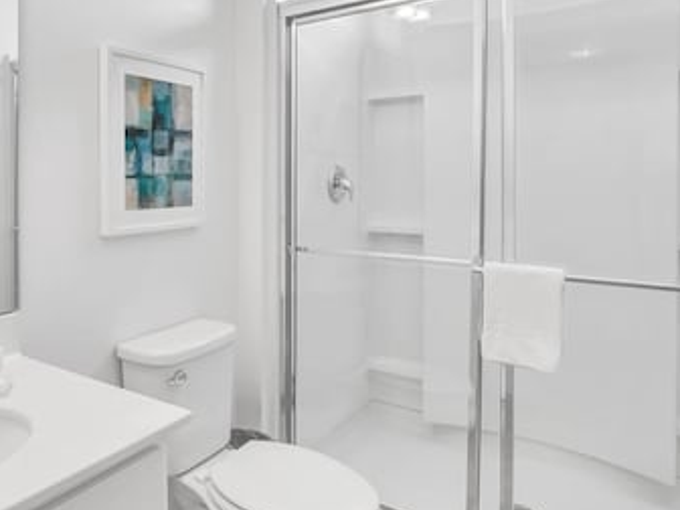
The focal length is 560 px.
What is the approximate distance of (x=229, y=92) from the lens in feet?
6.47

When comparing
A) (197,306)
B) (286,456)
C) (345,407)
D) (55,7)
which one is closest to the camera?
(55,7)

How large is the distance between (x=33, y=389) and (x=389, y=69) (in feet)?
5.17

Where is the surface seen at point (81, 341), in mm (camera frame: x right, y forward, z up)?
(-691, 1422, -233)

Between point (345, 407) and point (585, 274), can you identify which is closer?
point (585, 274)

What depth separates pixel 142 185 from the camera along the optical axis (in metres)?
1.56

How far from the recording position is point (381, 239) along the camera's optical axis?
84.8 inches

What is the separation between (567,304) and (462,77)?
83 centimetres

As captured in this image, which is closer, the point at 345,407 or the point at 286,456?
the point at 286,456

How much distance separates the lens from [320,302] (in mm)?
2180

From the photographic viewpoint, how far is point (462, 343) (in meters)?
2.21

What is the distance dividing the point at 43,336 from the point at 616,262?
1.72 metres

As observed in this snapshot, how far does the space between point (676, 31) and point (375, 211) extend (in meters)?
1.04

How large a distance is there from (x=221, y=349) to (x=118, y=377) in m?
0.32

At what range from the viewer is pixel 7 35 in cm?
111

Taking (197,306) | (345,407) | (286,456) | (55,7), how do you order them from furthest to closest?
(345,407)
(197,306)
(286,456)
(55,7)

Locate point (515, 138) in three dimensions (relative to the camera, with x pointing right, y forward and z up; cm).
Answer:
(52, 184, 37)

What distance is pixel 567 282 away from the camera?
1.88 meters

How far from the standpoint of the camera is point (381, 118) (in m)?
2.09

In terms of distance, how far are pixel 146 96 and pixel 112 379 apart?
2.71 feet

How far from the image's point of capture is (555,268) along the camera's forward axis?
184 centimetres

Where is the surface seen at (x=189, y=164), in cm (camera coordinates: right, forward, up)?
(-50, 175, 29)
